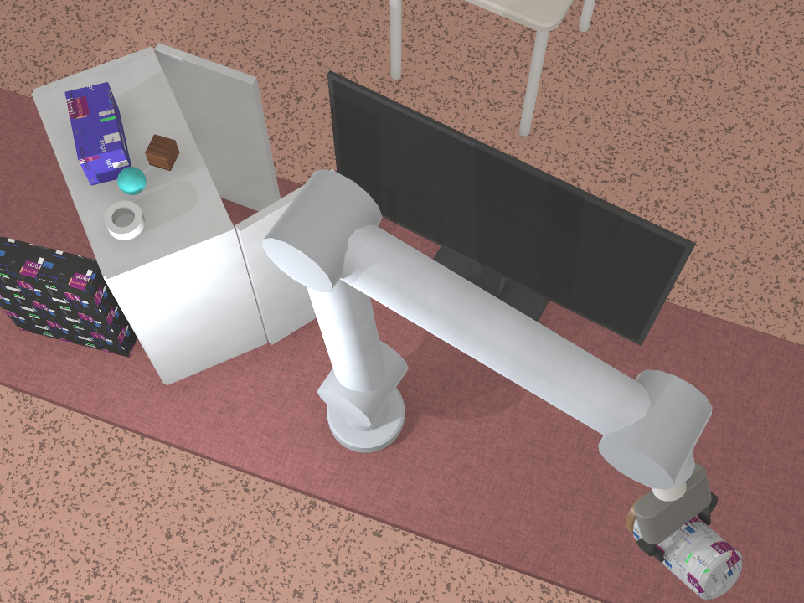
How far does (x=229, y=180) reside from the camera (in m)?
1.987

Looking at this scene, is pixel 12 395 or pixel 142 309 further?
pixel 12 395

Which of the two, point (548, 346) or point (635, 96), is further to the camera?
point (635, 96)

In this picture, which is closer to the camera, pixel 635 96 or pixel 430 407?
pixel 430 407

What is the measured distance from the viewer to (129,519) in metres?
2.483

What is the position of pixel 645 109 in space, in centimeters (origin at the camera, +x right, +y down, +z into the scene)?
(64.3, -50.8, 293.2)

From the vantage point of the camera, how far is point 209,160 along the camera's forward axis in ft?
6.384

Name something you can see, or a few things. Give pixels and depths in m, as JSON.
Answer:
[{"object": "jar", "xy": [697, 557], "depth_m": 1.443}]

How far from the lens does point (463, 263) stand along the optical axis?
6.571 ft

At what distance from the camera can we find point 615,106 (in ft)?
9.629

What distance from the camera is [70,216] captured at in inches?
80.77

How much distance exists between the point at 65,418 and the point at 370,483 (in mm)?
1034

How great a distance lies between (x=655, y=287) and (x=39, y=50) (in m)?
2.036

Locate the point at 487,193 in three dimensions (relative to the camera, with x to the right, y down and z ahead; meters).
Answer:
(0.128, -0.161, 1.659)

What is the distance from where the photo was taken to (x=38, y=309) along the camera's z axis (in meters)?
1.828

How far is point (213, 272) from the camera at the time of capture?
164.0 cm

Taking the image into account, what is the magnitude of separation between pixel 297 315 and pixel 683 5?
172.9cm

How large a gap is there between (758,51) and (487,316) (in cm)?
203.4
